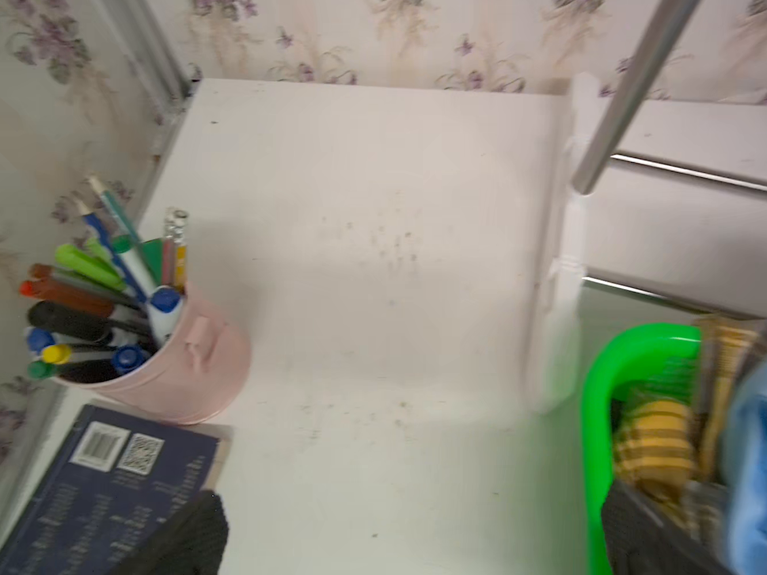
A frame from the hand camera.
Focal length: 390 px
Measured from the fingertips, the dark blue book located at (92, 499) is 323 millimetres away.
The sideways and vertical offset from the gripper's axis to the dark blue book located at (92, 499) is 241 millimetres to the left and 173 millimetres down.
